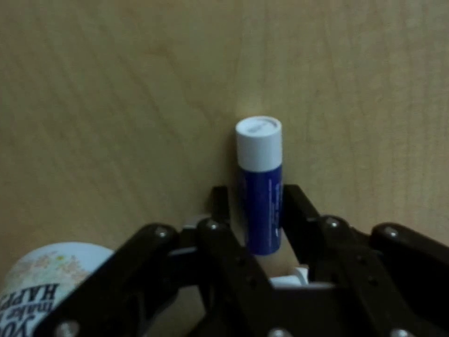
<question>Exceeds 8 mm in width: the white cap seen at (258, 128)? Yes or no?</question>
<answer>Yes.</answer>
